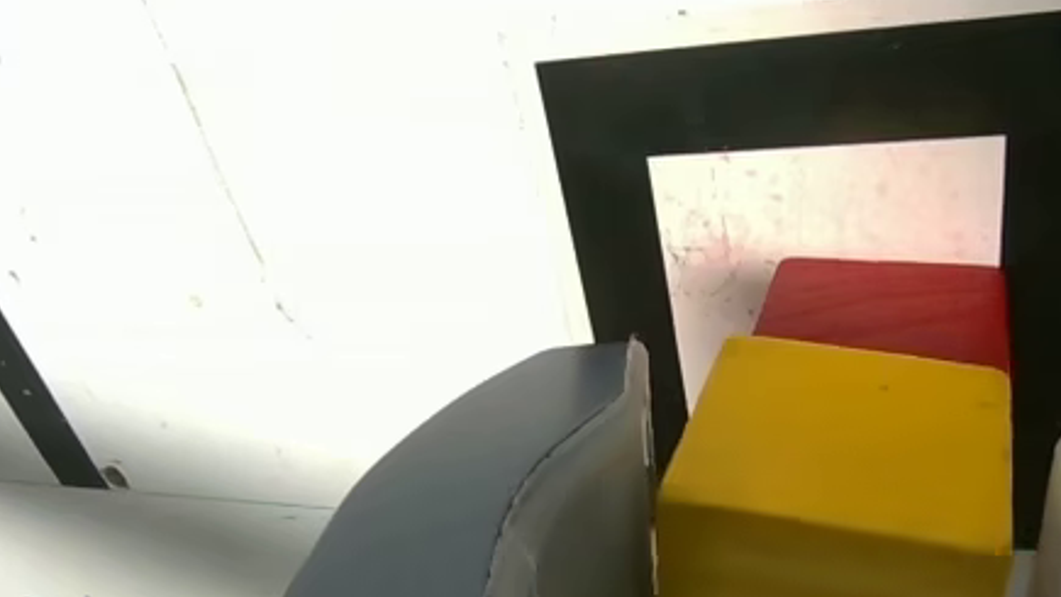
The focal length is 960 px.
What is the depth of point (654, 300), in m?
0.190
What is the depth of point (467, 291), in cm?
20.3
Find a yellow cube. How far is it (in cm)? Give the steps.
Location: (835, 493)
Edges: (656, 524), (1009, 541)
Span in the image = √((1009 - 656)² + (541 - 524)²) = 353 px
Real span ≈ 4.0 cm
Depth = focal length × real span / span in the image = 960 × 4.0 / 353 = 10.9 cm
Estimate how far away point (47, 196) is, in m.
0.223
